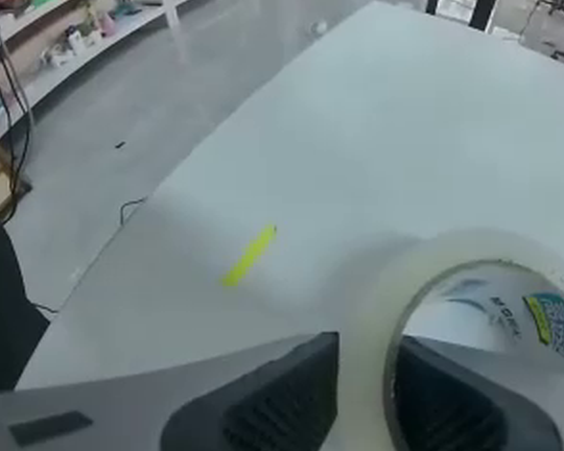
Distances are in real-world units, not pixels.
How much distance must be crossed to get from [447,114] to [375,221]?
0.14 metres

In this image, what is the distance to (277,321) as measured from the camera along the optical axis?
15.7cm

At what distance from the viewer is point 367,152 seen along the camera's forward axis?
0.21m

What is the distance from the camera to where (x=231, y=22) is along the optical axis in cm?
215.7

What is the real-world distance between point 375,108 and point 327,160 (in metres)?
0.08

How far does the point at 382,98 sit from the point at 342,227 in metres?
0.14

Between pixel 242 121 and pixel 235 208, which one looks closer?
pixel 235 208

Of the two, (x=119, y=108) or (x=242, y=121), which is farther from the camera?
(x=119, y=108)

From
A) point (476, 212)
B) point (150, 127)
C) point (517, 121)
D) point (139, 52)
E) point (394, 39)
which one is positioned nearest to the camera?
point (476, 212)

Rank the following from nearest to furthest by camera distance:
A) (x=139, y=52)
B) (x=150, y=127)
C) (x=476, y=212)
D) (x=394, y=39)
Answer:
(x=476, y=212), (x=394, y=39), (x=150, y=127), (x=139, y=52)

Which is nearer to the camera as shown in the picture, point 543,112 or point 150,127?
point 543,112

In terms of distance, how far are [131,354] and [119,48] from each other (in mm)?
2747

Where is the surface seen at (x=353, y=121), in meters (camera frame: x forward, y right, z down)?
(0.228, 0.057, -0.087)

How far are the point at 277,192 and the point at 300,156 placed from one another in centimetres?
3.6

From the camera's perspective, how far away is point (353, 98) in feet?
0.80

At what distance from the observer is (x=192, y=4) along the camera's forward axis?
2473 mm

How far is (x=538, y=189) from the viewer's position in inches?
6.69

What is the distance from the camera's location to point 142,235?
0.20 metres

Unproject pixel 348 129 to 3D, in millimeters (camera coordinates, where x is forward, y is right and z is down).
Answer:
(223, 51, -78)

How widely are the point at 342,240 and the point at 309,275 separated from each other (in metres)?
0.03

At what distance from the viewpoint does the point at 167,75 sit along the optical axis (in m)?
1.80

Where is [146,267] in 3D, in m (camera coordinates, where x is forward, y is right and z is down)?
(0.183, -0.084, 0.026)

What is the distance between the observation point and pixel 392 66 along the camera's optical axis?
266mm
